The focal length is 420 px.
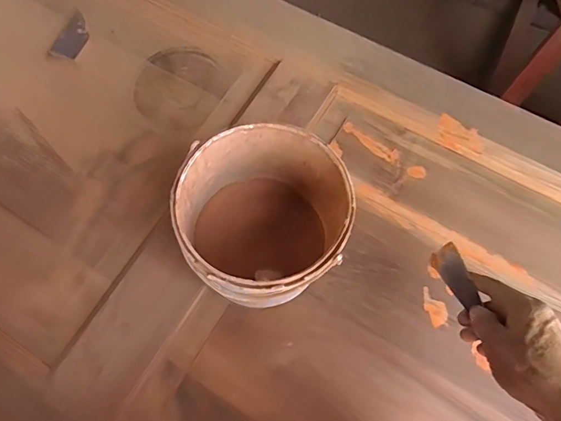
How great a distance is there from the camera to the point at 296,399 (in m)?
0.54

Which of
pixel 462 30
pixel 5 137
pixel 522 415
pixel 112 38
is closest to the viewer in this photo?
pixel 522 415

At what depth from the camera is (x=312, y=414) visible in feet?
1.74

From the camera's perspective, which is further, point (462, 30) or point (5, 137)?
point (462, 30)

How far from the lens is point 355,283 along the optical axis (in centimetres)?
56.9

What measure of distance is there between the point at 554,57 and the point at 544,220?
0.74m

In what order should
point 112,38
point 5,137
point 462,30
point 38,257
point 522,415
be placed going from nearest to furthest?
point 522,415
point 38,257
point 5,137
point 112,38
point 462,30

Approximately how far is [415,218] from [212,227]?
29.4cm

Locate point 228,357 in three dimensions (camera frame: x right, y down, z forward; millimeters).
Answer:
(-70, 195, 548)

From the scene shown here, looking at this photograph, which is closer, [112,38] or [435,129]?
[435,129]

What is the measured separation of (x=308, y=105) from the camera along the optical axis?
67.6cm

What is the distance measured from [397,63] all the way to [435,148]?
158mm

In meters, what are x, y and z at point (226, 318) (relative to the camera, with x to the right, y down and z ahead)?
(-0.073, 0.146, 0.560)

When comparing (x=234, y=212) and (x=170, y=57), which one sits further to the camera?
(x=170, y=57)

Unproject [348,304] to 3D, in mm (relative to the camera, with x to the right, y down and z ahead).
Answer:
(91, 127, 564)

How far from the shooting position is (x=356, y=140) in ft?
2.14

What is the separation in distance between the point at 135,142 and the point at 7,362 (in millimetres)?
355

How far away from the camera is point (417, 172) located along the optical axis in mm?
641

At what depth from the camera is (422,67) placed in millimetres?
687

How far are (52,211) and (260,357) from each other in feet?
1.26

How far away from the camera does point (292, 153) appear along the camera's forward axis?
50.0 centimetres

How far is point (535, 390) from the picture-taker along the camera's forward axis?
347 millimetres
